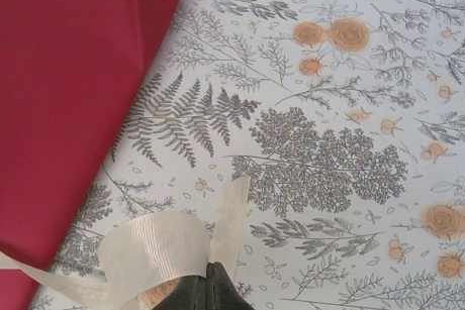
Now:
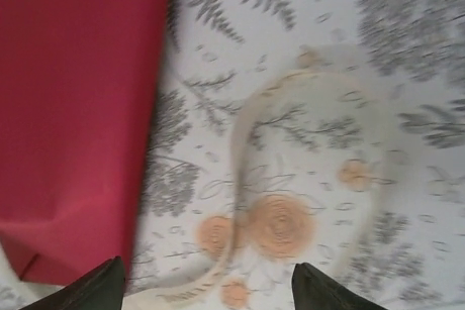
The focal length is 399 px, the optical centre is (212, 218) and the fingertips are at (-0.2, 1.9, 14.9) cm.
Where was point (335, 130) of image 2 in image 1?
[213, 228]
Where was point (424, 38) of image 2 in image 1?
[264, 189]
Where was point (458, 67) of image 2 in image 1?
[278, 206]
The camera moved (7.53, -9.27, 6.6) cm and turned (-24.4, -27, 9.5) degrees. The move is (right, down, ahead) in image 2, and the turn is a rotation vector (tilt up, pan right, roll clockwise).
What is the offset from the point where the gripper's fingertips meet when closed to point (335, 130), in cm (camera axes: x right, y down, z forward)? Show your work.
In image 1: (213, 228)
Lens distortion: small
Corrected for the turn = (213, 228) rotated by (24.4, 27, -9.5) degrees = (414, 16)
Shift in y = 16 − 130 = -114 px
Pixels from centre = 16 − 218 = -202 px
Depth = (focal length × move down − pixels from centre × move ahead) / shift = (399 × (-9.27) − (-202) × 6.6) / (-114) = (-3698.73 − (-1333.2)) / (-114) = -2365.53 / (-114) = 20.8 cm
Right of the camera = (x − centre x) × depth / focal length = (335 − 212) × 20.8 / 399 = 6.4 cm
Down from the camera = (y − centre y) × depth / focal length = (130 − 218) × 20.8 / 399 = -4.6 cm
Offset = (right, down, depth) − fingertips = (6.4, -4.6, 20.8) − (-0.2, 1.9, 14.9) = (6.6, -6.5, 5.9) cm
Between the fingers? no
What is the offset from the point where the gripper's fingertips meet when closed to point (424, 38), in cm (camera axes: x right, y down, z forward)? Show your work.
In image 1: (264, 189)
Lens distortion: small
Corrected for the turn = (264, 189) rotated by (24.4, 27, -9.5) degrees = (490, -63)
Shift in y = -63 − 38 = -101 px
Pixels from centre = -63 − 218 = -281 px
Depth = (focal length × move down − pixels from centre × move ahead) / shift = (399 × (-9.27) − (-281) × 6.6) / (-101) = (-3698.73 − (-1854.6)) / (-101) = -1844.13 / (-101) = 18.3 cm
Right of the camera ≈ 9.8 cm
Down from the camera ≈ -8.4 cm
Offset = (right, down, depth) − fingertips = (9.8, -8.4, 18.3) − (-0.2, 1.9, 14.9) = (10.0, -10.3, 3.4) cm
Between the fingers? no
